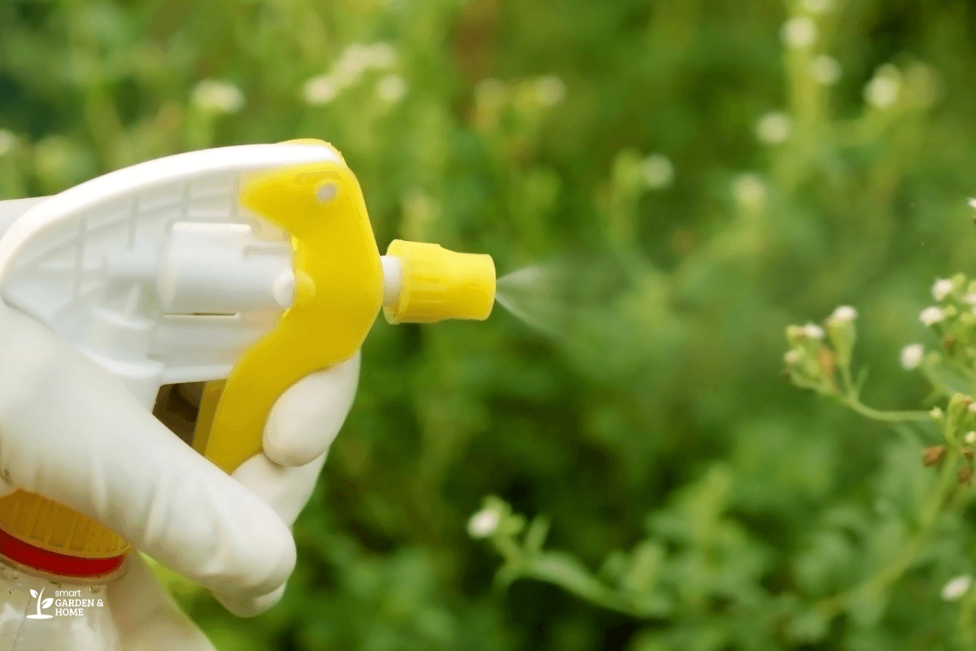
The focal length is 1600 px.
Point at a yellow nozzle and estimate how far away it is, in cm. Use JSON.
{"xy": [439, 284], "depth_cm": 34.9}
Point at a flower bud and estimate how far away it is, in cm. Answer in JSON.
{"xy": [843, 333], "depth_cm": 42.1}
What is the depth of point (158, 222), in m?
0.321
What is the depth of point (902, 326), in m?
0.571
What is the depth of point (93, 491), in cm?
31.7
